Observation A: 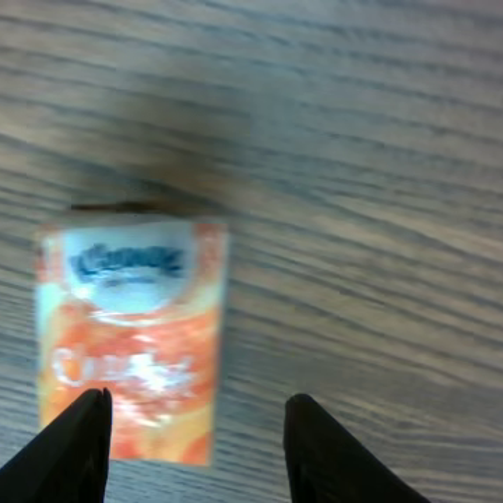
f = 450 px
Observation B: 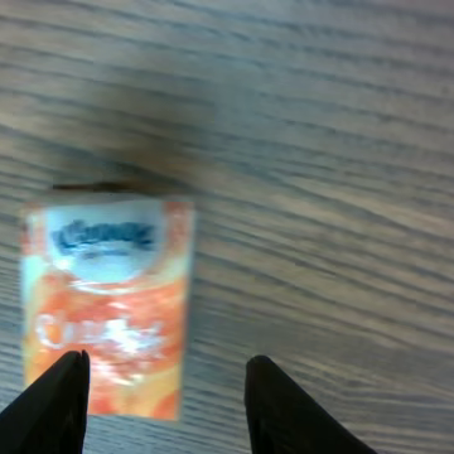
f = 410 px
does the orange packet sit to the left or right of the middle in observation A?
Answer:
left
